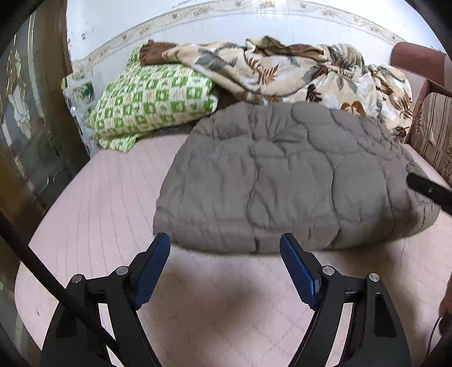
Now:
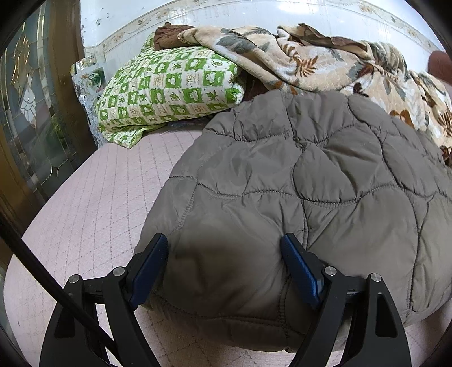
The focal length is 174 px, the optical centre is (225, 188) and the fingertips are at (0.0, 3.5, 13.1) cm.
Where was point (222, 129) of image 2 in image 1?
[204, 131]
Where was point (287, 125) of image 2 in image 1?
[248, 129]
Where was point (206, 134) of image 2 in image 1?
[192, 135]
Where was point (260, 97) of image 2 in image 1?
[229, 108]
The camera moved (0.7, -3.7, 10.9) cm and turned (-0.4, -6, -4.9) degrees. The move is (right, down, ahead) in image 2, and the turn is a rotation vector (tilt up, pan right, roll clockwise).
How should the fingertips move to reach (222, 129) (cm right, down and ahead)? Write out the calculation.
In image 1: (204, 131)
Lens distortion: small
Without the rotation = (204, 131) rotated by (0.4, 6, 4.9) degrees = (227, 129)
Disparity in x = 227 - 222 = 5 px, too small to triangulate
Depth ≈ 22.0 cm
Right of the camera ≈ -0.3 cm
Down from the camera ≈ -7.7 cm
From the fingertips = (right, down, depth) - fingertips = (-0.3, -7.7, 22.0) - (0.0, 3.5, 13.1) = (-0.3, -11.2, 8.9) cm
Is that point where the fingertips would close? no
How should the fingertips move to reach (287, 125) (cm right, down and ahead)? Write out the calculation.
In image 1: (248, 129)
Lens distortion: too large to triangulate
Depth ≈ 18.4 cm
Right of the camera ≈ 7.2 cm
Down from the camera ≈ -7.2 cm
From the fingertips = (right, down, depth) - fingertips = (7.2, -7.2, 18.4) - (0.0, 3.5, 13.1) = (7.2, -10.7, 5.3) cm
Is that point where the fingertips would close? no
